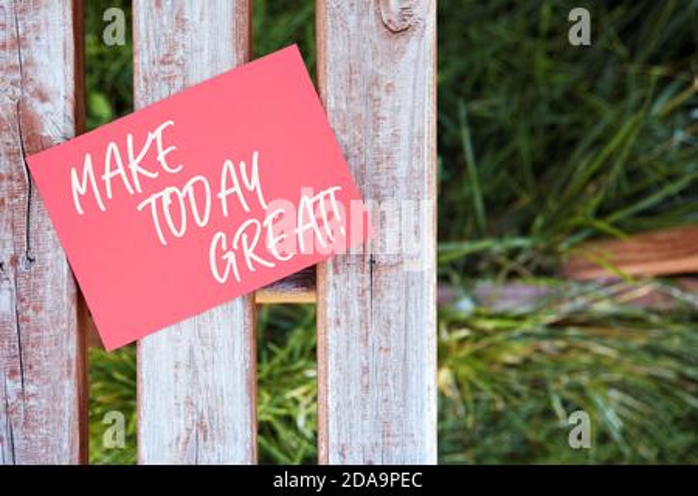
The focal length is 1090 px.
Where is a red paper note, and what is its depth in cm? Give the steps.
Pixel: (202, 199)
Edges: (69, 258), (332, 140)
Span in the image = √((332 − 69)² + (258 − 140)²) = 288 px
Actual span ≈ 20.5 cm
Distance = focal length × actual span ÷ span in the image = 1090 × 20.5 ÷ 288 = 77.6 cm
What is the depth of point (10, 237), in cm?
79.5
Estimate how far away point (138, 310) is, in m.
0.783
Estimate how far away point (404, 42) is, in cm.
78.2
